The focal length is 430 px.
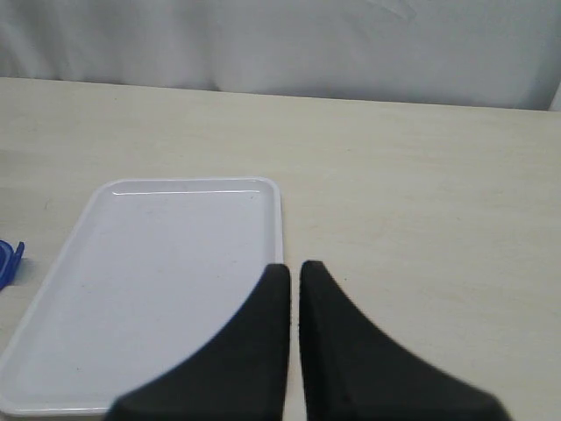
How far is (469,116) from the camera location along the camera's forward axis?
651 mm

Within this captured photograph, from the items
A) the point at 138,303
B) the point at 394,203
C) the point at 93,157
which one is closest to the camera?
the point at 138,303

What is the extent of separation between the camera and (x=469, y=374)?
30.4 centimetres

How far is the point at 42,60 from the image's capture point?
771 mm

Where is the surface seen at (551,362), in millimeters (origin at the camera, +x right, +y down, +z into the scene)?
(194, 121, 311)

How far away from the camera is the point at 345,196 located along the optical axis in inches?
18.89

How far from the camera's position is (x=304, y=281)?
4.02 inches

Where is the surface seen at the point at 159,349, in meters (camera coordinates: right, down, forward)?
(-0.088, 0.116, 0.322)

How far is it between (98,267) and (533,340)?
14.22 inches

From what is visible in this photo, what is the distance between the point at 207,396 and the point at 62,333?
1.080ft

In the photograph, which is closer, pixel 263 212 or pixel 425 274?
pixel 425 274

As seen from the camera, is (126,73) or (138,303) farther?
(126,73)

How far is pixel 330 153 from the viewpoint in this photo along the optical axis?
1.836ft

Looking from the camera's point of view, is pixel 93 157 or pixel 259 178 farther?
pixel 93 157

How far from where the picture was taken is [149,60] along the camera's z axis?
742mm

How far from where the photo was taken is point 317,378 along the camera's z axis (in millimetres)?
75

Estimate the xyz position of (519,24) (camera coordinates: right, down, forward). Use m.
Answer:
(0.340, -0.238, 0.619)

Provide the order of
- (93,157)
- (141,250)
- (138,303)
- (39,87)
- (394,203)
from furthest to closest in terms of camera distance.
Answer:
(39,87)
(93,157)
(394,203)
(141,250)
(138,303)

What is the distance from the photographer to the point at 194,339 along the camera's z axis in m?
0.329

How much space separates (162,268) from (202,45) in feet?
1.475

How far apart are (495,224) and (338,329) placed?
1.359ft

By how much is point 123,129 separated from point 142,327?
36.3 centimetres

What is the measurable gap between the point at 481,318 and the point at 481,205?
0.160 meters
